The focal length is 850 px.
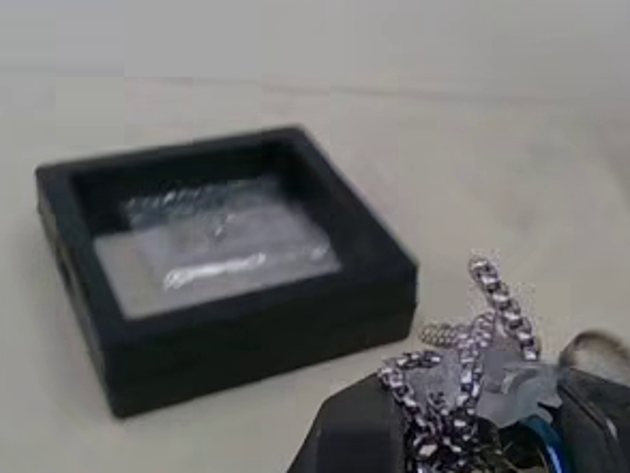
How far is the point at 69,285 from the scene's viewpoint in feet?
0.624

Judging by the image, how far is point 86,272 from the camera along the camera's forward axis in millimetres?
177

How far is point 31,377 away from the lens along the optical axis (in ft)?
0.585

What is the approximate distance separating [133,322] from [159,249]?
38mm

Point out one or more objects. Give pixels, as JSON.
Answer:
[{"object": "chain", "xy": [442, 414]}]

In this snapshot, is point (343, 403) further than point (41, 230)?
No

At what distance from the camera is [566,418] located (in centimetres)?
8.1

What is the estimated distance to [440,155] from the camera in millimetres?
261

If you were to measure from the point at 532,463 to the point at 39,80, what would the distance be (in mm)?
245

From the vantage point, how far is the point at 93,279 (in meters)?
0.175

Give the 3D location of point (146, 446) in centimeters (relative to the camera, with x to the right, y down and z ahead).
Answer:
(-3.2, 4.1, 16.4)

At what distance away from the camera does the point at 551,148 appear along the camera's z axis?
26.8 centimetres

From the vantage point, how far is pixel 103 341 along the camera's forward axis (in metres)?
0.161

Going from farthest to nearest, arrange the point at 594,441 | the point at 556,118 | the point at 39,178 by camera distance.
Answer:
the point at 556,118
the point at 39,178
the point at 594,441

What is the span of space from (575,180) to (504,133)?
0.032 m

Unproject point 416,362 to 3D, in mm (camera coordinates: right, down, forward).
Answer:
(11, 14, 94)

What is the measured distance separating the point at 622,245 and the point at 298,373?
0.332ft

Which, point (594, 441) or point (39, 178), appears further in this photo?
point (39, 178)
